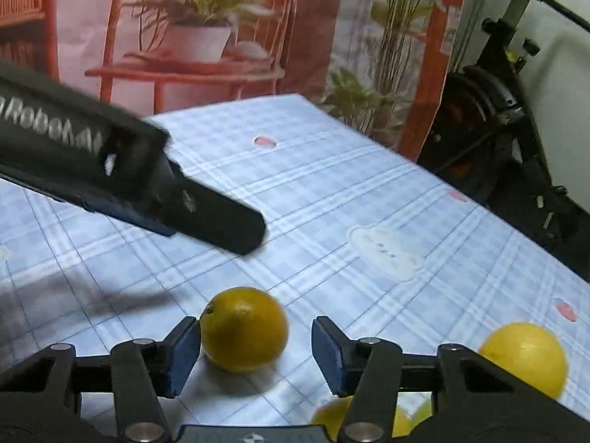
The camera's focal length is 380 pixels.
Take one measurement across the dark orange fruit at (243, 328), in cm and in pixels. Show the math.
Real size ≈ 4.1 cm
Opposite edges: (239, 287), (249, 374)
Size in pixels = sqrt((249 - 239)^2 + (374 - 287)^2) = 88 px
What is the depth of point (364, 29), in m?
0.801
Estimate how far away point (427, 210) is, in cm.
33.0
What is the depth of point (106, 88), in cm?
74.9
